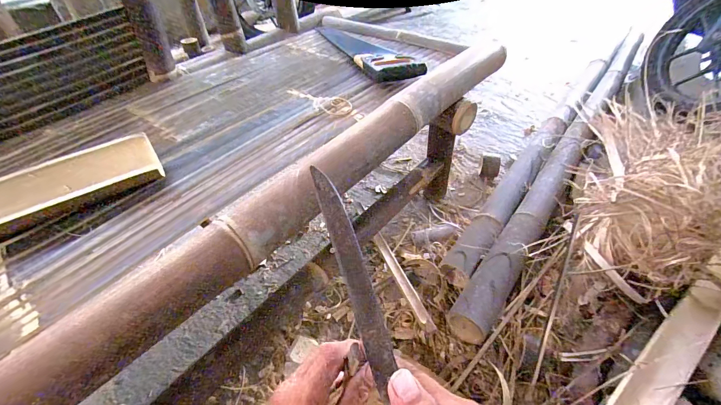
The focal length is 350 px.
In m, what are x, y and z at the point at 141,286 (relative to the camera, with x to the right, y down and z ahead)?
(-0.237, 0.091, 0.374)

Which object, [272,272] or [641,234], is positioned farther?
[272,272]

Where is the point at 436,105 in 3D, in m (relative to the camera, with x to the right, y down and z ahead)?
(0.145, -0.186, 0.663)

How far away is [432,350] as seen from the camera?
25.88 inches

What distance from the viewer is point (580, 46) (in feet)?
5.255

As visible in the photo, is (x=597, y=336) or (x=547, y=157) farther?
(x=547, y=157)

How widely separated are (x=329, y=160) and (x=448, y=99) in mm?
312

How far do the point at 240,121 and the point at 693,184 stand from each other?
2.497 feet

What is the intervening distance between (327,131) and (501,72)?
118.6cm

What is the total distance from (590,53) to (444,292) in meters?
1.442

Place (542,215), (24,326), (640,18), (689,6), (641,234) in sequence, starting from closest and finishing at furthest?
(24,326) < (641,234) < (542,215) < (689,6) < (640,18)

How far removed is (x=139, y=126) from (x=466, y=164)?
0.844 metres

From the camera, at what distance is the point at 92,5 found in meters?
0.640

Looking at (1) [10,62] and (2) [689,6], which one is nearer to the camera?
(1) [10,62]

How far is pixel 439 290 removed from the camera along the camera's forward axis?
726mm

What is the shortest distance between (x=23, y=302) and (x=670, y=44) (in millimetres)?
1722

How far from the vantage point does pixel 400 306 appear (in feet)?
2.401

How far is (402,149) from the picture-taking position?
3.695 ft

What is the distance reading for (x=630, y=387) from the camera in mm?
506

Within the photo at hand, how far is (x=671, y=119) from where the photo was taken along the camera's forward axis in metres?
0.980

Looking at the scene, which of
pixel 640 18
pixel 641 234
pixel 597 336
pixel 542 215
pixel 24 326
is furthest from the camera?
pixel 640 18

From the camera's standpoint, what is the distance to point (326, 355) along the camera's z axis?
0.917ft

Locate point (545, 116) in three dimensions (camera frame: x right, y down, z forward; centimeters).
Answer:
(63.7, -29.8, 119.4)
